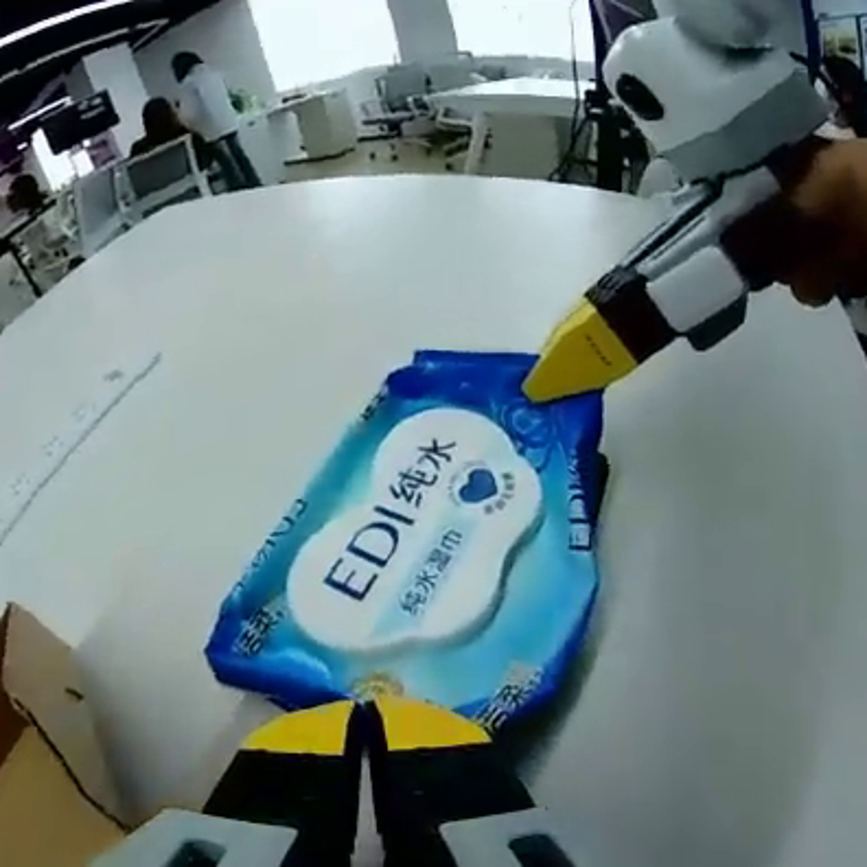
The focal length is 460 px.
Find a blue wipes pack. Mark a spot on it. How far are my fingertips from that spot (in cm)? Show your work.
Where the fingertips would meet: at (359, 675), depth ≈ 12.4 cm
Blue wipes pack: at (428, 574), depth ≈ 15.5 cm
Ahead = object depth − fingertip depth = 15.5 − 12.4 = 3.1 cm
Right of the fingertips ≈ 2.3 cm
Down from the fingertips ≈ -2.4 cm
Straight-line distance = √(ahead² + right² + down²) = √(3.1² + 2.3² + (-2.4)²) = 4.5 cm
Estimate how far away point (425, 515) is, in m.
0.169
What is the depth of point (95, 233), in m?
1.768
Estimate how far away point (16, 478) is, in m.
0.316
